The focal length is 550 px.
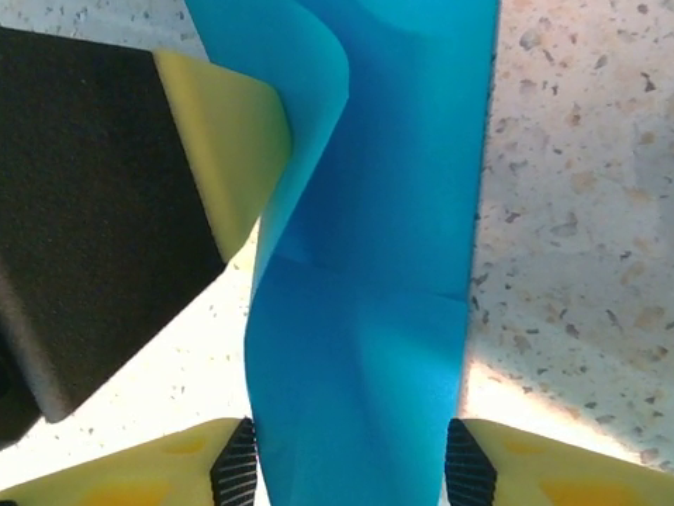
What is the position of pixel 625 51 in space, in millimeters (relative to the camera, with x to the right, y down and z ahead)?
(49, -34, 92)

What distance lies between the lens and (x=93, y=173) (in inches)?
3.10

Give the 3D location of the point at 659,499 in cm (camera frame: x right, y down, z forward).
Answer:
(3.7, 2.8, 6.2)

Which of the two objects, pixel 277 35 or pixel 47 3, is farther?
pixel 47 3

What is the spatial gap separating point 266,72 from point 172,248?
0.05m

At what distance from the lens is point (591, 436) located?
0.10 metres

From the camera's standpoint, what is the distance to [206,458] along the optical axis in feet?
0.24

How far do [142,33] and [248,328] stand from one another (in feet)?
0.30

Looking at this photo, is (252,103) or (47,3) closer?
(252,103)

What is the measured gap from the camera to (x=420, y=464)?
12.4 cm

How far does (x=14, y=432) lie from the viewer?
86 millimetres

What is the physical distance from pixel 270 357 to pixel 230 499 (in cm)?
6.0

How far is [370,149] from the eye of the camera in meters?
0.12

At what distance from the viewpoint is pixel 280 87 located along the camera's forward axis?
118mm

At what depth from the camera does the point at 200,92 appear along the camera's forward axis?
87mm

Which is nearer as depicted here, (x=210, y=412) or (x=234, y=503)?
(x=234, y=503)

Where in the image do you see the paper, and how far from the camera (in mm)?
[369,321], 125 mm
